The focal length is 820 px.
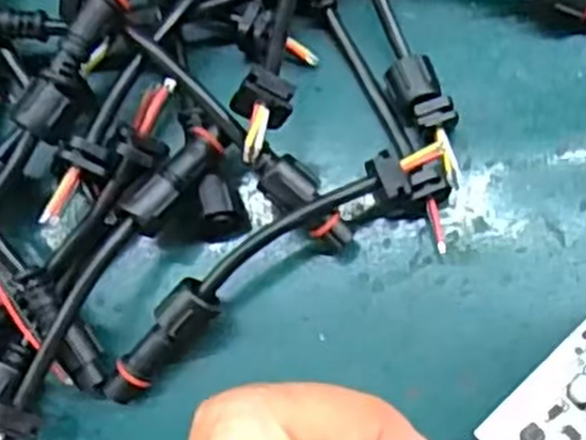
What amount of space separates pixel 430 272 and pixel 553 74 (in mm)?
67

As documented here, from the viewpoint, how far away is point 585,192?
0.218 metres

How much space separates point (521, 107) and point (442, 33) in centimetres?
3.1

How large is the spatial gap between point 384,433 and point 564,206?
9.3 centimetres

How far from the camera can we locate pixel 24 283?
8.41 inches

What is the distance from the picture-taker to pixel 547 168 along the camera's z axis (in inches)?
8.70

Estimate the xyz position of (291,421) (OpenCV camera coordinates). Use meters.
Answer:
(0.000, 0.037, 0.148)

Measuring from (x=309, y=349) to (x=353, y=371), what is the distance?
0.52 inches

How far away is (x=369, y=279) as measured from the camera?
0.220 m

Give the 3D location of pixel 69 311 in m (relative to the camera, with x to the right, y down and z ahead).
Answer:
(-0.054, 0.023, 0.210)

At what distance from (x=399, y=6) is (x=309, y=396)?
13.0 centimetres

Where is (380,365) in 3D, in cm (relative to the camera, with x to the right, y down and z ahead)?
(2.3, 3.8, 21.4)

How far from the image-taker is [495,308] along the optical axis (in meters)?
0.213

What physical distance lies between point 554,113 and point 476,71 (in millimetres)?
25

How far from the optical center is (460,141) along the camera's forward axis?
0.226 meters

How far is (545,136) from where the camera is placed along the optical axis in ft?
0.734

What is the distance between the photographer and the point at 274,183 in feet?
0.699

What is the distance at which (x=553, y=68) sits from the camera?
0.229 m
